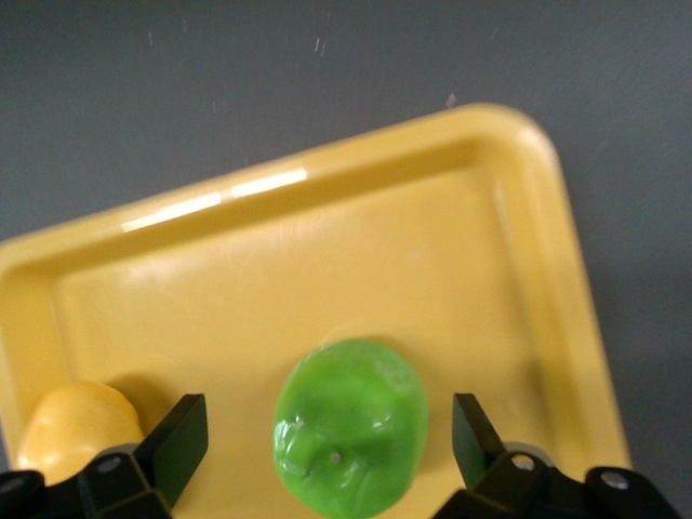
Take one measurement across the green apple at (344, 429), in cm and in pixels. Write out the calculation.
Actual span ≈ 7.1 cm
Opposite edges: (274, 429), (427, 429)
Span in pixels = 427 − 274 = 153 px
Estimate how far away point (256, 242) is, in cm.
24.2
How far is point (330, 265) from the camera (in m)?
0.235
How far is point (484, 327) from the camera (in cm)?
22.2
